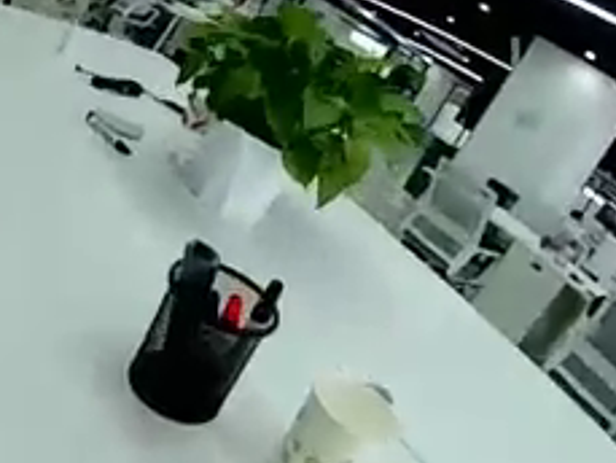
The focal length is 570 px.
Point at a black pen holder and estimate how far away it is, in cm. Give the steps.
Position in the image: (192, 359)
Endpoints: (152, 322), (245, 363)
Span in the image = sqrt((245 - 152)**2 + (363 - 322)**2) = 102 px
Real span ~ 9.5 cm
Distance = focal length * real span / span in the image = 570 * 9.5 / 102 = 53.1 cm
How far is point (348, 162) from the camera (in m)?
0.824
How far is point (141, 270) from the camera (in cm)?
81.4
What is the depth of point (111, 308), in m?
0.671
